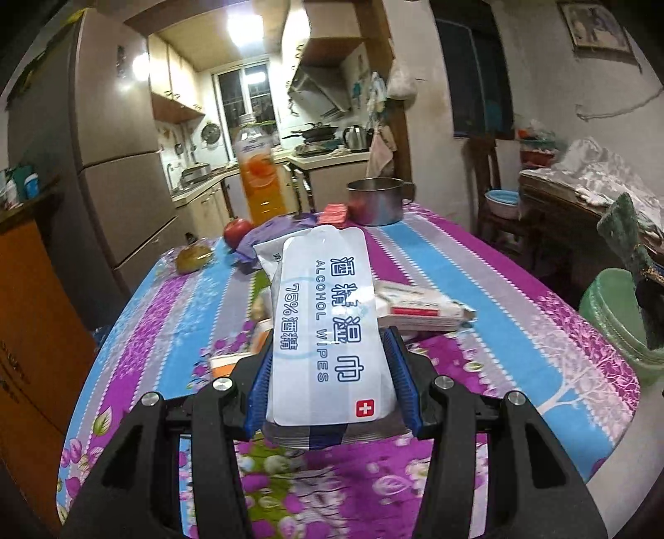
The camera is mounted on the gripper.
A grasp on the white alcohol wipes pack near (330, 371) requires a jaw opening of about 4.2 centimeters.
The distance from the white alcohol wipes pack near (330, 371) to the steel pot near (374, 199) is 50.9 centimeters.
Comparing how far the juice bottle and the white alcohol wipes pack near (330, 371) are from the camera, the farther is the juice bottle.
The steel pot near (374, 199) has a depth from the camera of 54.8 centimeters.
